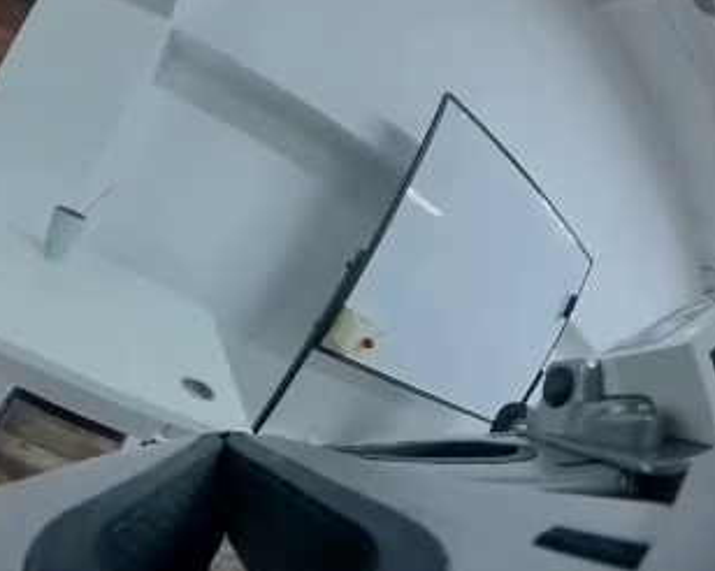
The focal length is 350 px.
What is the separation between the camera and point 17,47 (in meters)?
0.533

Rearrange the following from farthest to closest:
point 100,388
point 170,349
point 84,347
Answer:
point 170,349 → point 84,347 → point 100,388

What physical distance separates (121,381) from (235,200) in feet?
2.774

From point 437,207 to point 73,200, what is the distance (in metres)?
1.102

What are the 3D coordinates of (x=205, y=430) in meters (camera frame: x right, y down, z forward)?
(-0.210, 0.221, 0.466)

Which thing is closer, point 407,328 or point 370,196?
point 407,328

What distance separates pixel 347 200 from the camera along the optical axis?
4.350 ft

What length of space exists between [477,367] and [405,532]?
4.962 feet

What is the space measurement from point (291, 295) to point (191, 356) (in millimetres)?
690

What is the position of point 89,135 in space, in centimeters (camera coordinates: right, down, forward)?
(-69.6, -42.2, 70.8)

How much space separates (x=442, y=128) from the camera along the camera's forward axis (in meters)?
1.093

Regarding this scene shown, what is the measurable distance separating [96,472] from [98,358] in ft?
1.562

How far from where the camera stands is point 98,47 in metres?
0.658

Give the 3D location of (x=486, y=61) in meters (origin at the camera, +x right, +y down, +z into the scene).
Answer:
(0.574, -0.866, 1.334)

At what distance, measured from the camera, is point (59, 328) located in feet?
1.306

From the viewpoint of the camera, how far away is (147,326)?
0.621 m

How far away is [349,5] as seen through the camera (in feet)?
3.314

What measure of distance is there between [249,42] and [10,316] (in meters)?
0.986

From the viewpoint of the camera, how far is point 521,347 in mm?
1595

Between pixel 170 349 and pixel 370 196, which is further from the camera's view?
pixel 370 196

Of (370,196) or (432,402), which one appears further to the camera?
(432,402)

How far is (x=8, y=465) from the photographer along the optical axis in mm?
656

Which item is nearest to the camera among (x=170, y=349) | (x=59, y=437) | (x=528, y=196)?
(x=170, y=349)
